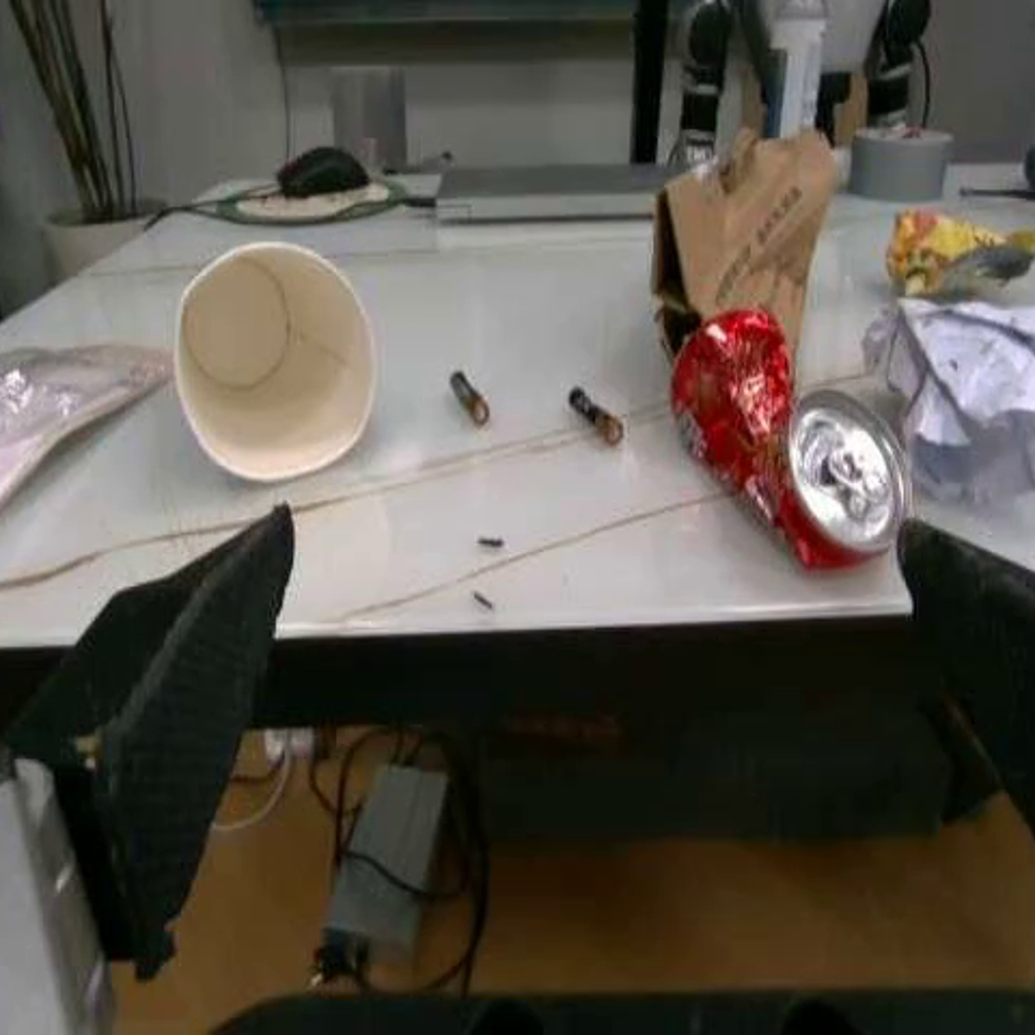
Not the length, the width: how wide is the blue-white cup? 9.0 cm
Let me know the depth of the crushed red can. 27.1 cm
